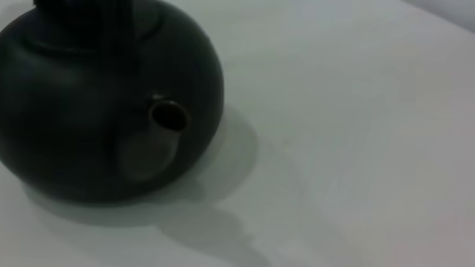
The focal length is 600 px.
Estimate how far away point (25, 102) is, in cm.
28.1
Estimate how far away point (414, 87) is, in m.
0.389
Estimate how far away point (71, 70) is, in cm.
27.5
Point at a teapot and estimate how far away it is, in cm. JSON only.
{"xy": [72, 129], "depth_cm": 27.2}
